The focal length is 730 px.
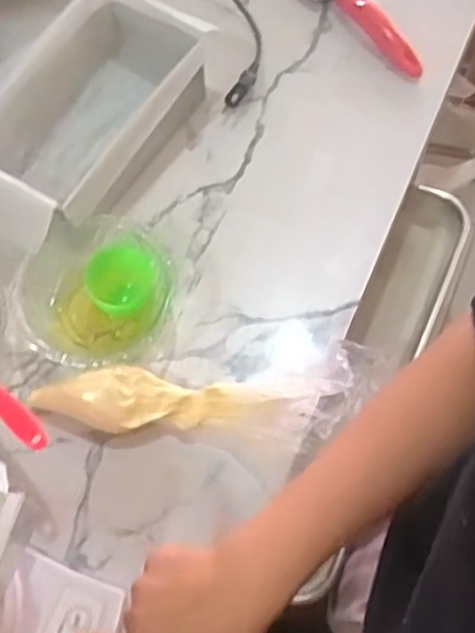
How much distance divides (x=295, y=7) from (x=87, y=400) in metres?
0.439

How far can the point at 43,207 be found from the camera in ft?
1.777

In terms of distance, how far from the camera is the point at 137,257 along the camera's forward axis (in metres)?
0.579

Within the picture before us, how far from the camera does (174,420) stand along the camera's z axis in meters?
0.523

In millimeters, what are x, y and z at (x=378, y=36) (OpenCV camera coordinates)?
(133, -264, 682)

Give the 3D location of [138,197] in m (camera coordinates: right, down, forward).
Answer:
(-0.087, -0.103, 0.628)

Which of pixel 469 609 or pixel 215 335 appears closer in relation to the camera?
pixel 469 609

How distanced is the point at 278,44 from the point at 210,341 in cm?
32.1

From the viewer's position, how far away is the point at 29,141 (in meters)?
0.616

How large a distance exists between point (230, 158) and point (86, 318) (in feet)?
0.658

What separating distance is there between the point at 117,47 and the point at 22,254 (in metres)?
0.241

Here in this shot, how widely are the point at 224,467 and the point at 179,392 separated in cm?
6.4

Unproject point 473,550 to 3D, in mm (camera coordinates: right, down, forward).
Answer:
(92, 92, 286)

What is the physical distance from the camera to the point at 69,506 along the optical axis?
52.6 centimetres

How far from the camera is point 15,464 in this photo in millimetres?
528

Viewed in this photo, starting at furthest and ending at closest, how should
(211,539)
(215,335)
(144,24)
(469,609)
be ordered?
1. (144,24)
2. (215,335)
3. (211,539)
4. (469,609)

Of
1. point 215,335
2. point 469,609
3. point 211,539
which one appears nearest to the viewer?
point 469,609

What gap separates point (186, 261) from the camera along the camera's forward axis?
0.607 m

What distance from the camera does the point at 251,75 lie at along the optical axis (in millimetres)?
655

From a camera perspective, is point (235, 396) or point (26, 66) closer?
point (235, 396)

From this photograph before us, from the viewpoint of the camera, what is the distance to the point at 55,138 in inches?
25.09

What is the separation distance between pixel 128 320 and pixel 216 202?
130 mm
